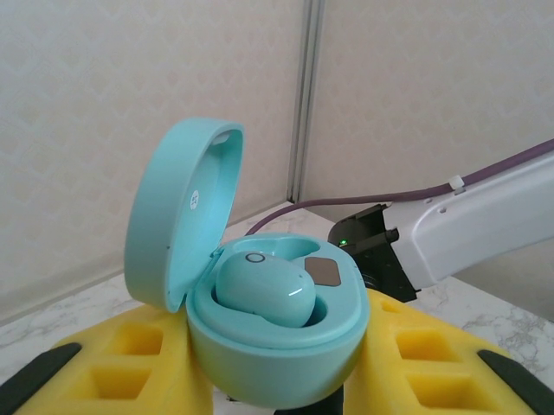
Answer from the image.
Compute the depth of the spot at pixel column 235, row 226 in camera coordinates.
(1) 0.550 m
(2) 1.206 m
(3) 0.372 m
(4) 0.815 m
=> 4
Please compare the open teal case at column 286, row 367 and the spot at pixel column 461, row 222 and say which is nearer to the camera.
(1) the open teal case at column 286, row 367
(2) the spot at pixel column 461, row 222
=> 1
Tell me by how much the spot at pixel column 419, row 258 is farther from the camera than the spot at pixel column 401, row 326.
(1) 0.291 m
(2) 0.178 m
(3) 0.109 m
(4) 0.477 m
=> 2
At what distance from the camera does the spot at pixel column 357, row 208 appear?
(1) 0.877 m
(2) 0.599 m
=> 1
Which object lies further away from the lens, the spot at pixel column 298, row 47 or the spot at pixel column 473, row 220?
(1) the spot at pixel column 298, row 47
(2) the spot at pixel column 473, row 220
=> 1
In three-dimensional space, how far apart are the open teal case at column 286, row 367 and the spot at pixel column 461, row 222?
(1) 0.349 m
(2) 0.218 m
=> 2
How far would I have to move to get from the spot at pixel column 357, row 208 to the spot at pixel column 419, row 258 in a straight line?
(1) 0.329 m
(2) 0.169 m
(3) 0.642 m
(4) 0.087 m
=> 3
